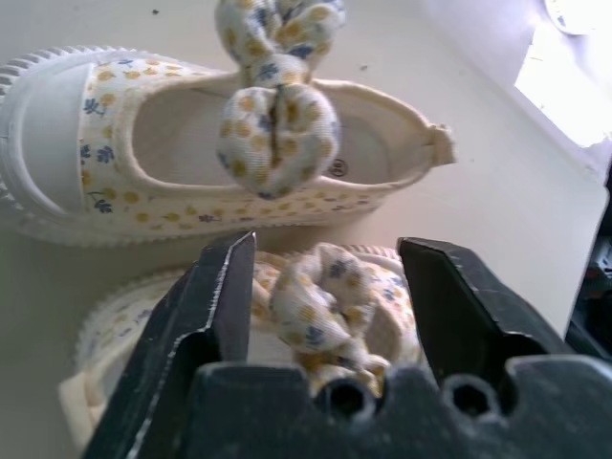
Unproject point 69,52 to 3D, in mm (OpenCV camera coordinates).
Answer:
(-84, -64, 135)

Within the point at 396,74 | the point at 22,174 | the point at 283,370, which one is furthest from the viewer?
the point at 396,74

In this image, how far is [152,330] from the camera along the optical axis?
6.3cm

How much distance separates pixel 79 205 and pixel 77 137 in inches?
0.91

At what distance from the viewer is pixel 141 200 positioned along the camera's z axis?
0.133 meters

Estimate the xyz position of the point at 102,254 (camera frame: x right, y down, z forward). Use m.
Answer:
(-0.083, 0.011, 0.157)

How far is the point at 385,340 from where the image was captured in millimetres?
147

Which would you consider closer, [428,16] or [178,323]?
[178,323]

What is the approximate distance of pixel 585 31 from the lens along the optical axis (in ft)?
0.941

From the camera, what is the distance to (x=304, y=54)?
0.115 metres

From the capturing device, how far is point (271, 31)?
0.113 meters

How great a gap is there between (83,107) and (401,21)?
19.6cm

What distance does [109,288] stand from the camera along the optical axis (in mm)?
157

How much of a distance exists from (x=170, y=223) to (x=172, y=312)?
89 millimetres

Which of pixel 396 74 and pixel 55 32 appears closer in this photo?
pixel 55 32

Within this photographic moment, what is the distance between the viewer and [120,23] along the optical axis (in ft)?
0.544

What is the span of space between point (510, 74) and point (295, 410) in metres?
0.305

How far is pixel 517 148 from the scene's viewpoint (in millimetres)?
272

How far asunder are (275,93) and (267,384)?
81 millimetres

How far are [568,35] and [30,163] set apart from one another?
1.241ft

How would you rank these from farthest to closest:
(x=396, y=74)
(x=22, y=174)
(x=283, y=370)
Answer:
(x=396, y=74) → (x=22, y=174) → (x=283, y=370)

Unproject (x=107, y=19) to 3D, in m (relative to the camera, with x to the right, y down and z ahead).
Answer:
(-0.085, -0.092, 0.164)

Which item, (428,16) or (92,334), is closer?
(92,334)
